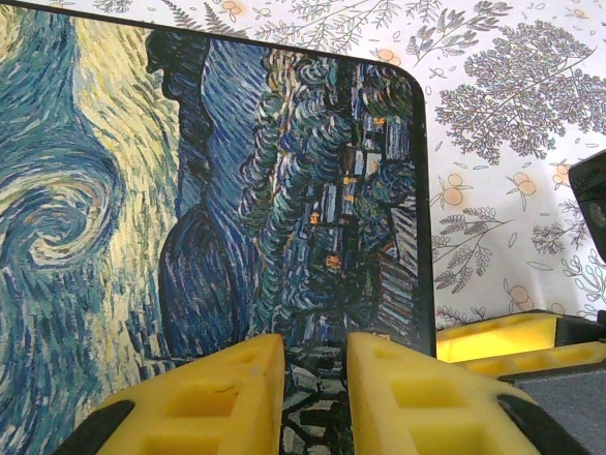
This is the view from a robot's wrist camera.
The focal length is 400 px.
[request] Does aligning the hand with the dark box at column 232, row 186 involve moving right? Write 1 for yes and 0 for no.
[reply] 0
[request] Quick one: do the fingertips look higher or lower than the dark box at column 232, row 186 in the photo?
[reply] lower
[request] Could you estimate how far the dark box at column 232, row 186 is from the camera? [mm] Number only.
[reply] 113
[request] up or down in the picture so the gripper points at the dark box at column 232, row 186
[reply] up
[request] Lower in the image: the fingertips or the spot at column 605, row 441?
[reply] the spot at column 605, row 441
